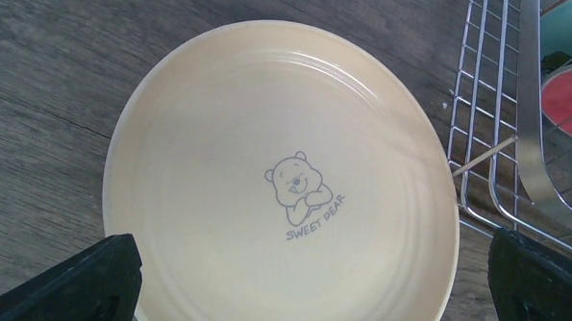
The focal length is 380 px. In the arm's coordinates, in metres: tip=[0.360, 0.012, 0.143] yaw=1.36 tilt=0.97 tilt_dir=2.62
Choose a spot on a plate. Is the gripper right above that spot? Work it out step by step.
Plate: at (279, 183)
Going straight down, the gripper lands at: (225, 281)
Error right in the image ≈ 0.026 m
Error up in the image ≈ 0.053 m
Image right, in the arm's axes = (cos(yaw), sin(yaw)) = (cos(1.36), sin(1.36)) = (0.209, 0.978)
Image up, in the arm's axes = (-sin(yaw), cos(yaw)) = (-0.978, 0.209)
Move = error right * image right + error up * image up = 0.026 * (0.209, 0.978) + 0.053 * (-0.978, 0.209) = (-0.046, 0.037) m
Target = tip + move = (0.360, 0.012) + (-0.046, 0.037) = (0.314, 0.049) m
Length of the move = sqrt((-0.046)^2 + 0.037^2) = 0.059 m
Lined up (within 0.02 m)? 0.059 >= 0.02, so no
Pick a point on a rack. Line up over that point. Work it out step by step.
Rack: at (541, 178)
Going straight down, the gripper lands at: (225, 281)
Error right in the image ≈ 0.124 m
Error up in the image ≈ 0.040 m
Image right, in the arm's axes = (cos(yaw), sin(yaw)) = (cos(1.36), sin(1.36)) = (0.209, 0.978)
Image up, in the arm's axes = (-sin(yaw), cos(yaw)) = (-0.978, 0.209)
Move = error right * image right + error up * image up = 0.124 * (0.209, 0.978) + 0.040 * (-0.978, 0.209) = (-0.013, 0.130) m
Target = tip + move = (0.360, 0.012) + (-0.013, 0.130) = (0.347, 0.142) m
Length of the move = sqrt((-0.013)^2 + 0.130^2) = 0.131 m
Lined up already (within 0.02 m)? 0.131 >= 0.02, so no
